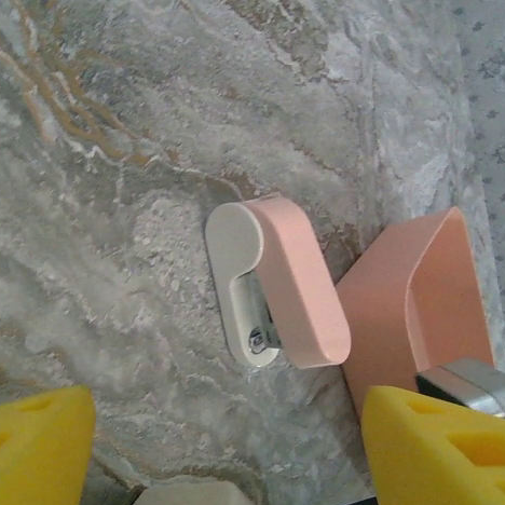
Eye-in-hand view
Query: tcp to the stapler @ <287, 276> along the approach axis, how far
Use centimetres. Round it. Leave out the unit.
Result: 6
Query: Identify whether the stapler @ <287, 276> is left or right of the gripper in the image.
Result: right
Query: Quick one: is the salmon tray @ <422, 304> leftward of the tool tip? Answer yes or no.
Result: no
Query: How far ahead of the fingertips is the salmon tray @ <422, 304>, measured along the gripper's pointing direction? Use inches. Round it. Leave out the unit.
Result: 8
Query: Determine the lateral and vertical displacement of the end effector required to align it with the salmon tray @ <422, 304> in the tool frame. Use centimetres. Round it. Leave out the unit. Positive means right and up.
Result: [15, -10]
